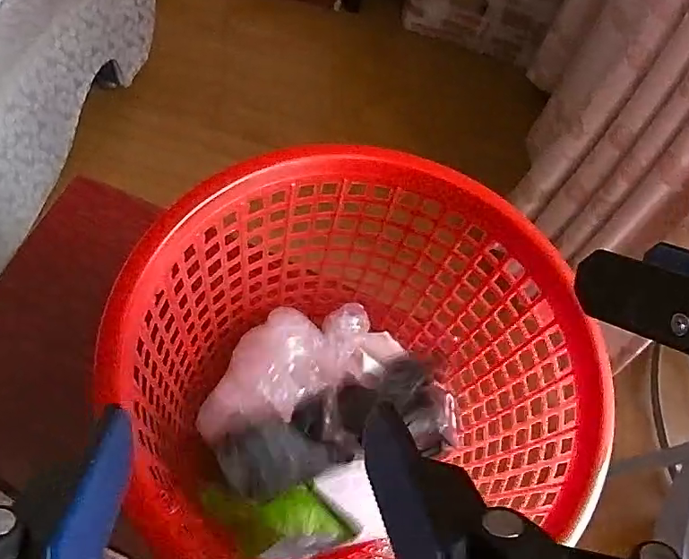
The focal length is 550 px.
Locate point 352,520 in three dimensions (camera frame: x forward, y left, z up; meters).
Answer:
(0.246, -0.007, -0.113)

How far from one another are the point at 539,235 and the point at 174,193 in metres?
0.741

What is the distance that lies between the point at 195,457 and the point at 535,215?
657 millimetres

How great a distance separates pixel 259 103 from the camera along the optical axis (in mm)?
1035

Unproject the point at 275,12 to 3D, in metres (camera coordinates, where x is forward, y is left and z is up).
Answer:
(1.216, 0.145, 0.641)

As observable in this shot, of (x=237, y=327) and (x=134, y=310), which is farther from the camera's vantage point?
(x=237, y=327)

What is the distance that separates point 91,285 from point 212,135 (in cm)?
64.3

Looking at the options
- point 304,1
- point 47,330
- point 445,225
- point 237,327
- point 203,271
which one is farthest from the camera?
point 304,1

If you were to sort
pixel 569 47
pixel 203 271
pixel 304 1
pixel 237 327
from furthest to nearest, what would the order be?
pixel 304 1
pixel 569 47
pixel 237 327
pixel 203 271

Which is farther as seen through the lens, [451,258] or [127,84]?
[127,84]

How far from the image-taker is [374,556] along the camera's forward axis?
278 millimetres

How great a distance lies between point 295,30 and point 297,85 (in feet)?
0.682

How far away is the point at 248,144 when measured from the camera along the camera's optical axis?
3.185 feet

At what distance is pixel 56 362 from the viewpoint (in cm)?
34.8

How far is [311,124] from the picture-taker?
1031 millimetres

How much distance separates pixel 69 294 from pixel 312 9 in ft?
3.662

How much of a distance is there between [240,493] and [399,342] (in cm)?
14.4

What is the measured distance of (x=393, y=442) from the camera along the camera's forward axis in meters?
0.106

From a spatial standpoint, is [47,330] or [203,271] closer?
[203,271]

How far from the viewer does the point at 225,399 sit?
0.273 m

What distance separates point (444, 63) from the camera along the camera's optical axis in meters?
1.227

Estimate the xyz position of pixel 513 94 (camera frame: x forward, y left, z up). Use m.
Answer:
(1.221, -0.413, 0.430)

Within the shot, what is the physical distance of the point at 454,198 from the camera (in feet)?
0.845
